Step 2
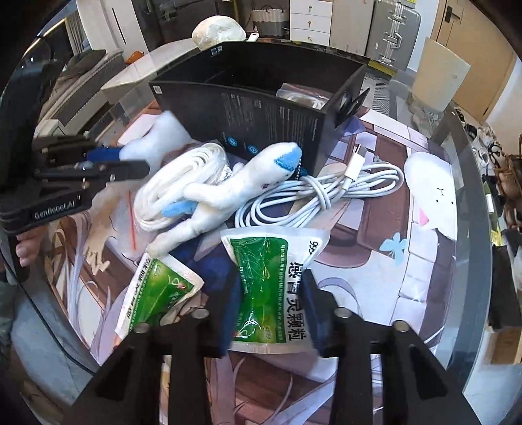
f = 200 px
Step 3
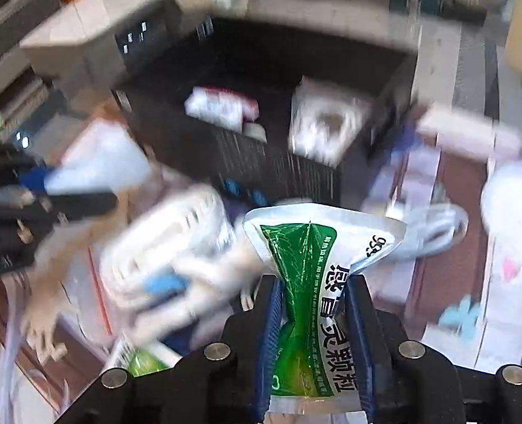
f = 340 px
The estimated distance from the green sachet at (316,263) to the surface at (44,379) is 0.203 meters.
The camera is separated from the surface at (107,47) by 0.464 meters.
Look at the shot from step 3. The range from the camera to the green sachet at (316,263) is 0.115 meters.
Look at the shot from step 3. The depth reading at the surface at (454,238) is 0.187 meters.
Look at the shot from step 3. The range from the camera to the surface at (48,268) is 0.227 meters.
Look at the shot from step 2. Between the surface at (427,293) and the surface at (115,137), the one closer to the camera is the surface at (427,293).
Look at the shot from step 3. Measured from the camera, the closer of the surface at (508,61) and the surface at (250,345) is the surface at (250,345).
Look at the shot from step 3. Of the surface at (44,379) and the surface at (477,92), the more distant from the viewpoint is the surface at (477,92).
